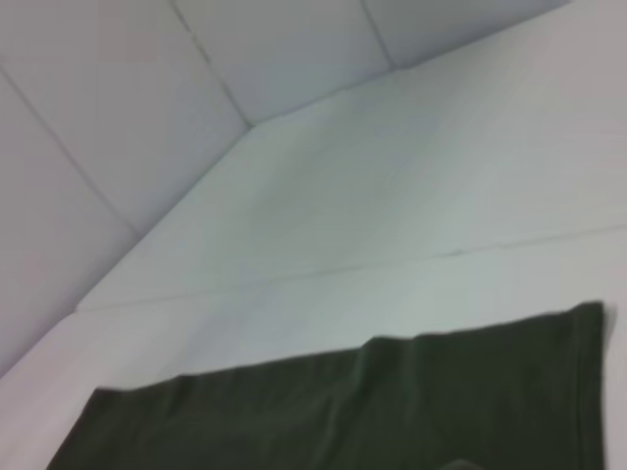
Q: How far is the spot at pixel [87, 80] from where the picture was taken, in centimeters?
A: 108.6 centimeters
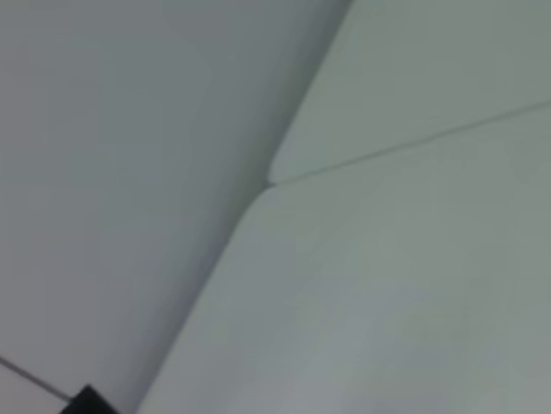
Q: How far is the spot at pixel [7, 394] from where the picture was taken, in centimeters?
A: 88.1 centimeters
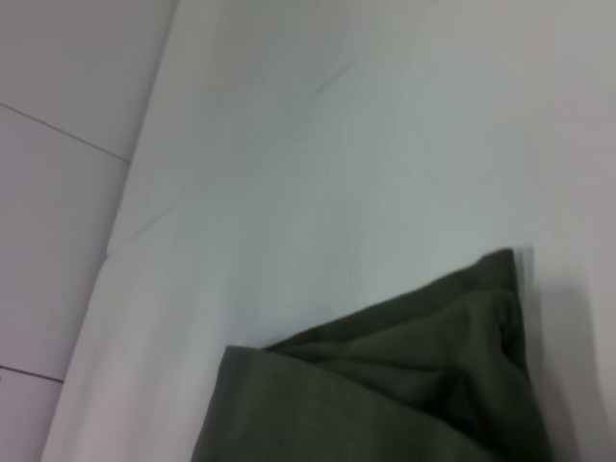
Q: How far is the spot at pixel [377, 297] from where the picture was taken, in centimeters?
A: 34.6 centimeters
